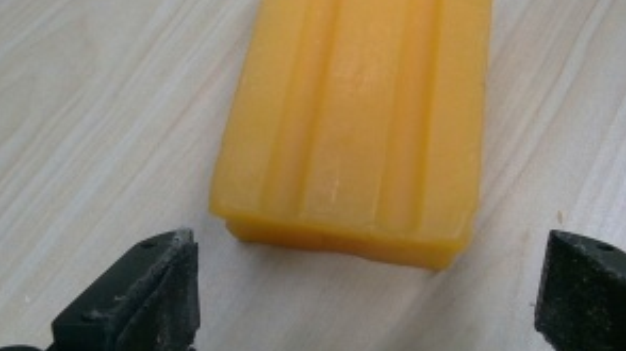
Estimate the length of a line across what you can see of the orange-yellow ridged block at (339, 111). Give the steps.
Real span ~ 7.0 cm
Edge pixels: (234, 104), (483, 121)
Span in the image = sqrt((483 - 234)**2 + (121 - 104)**2) = 250 px
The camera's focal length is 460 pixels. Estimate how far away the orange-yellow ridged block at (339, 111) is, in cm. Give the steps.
Depth = focal length * real span / span in the image = 460 * 7.0 / 250 = 12.9 cm
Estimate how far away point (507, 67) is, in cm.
16.8
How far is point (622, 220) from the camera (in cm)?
14.8
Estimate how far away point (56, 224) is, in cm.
15.7
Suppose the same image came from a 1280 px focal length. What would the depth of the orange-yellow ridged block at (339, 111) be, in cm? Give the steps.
Depth = focal length * real span / span in the image = 1280 * 7.0 / 250 = 35.8 cm
